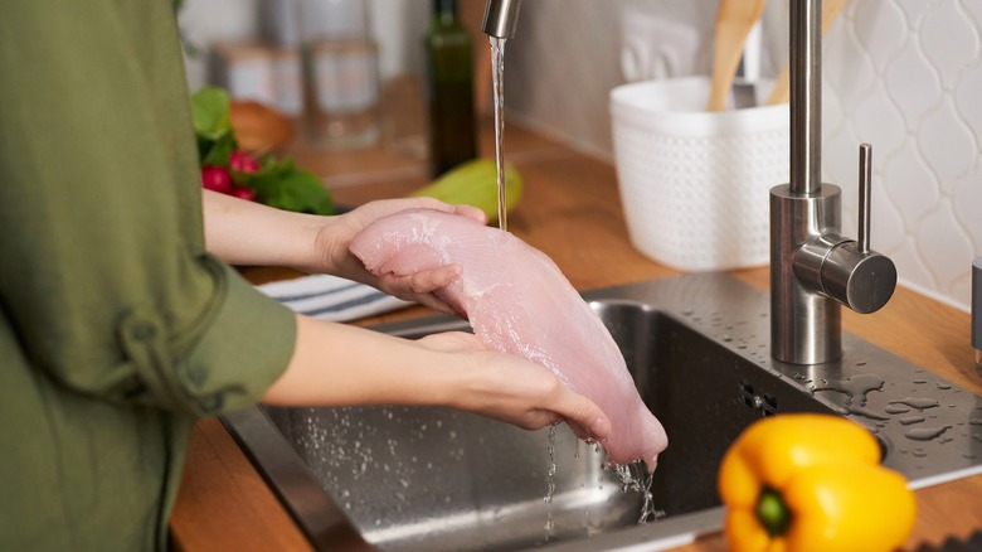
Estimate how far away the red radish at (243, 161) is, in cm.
155.6
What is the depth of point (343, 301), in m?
1.306
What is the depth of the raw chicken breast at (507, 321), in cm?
102.1
